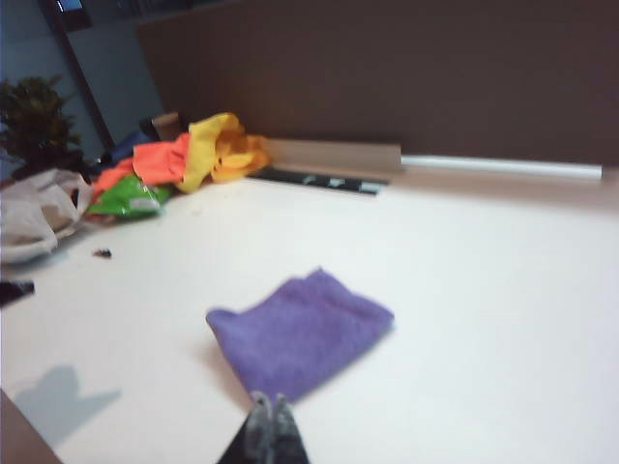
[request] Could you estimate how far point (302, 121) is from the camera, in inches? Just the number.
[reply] 36.8
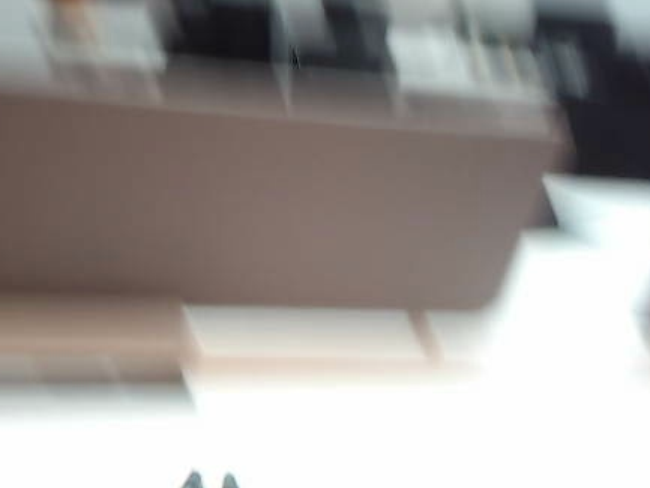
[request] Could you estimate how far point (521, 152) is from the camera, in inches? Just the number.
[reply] 31.7
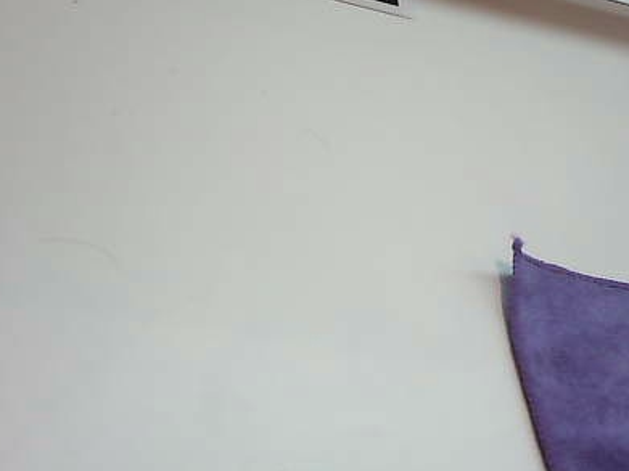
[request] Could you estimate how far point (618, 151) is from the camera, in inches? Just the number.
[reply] 17.3
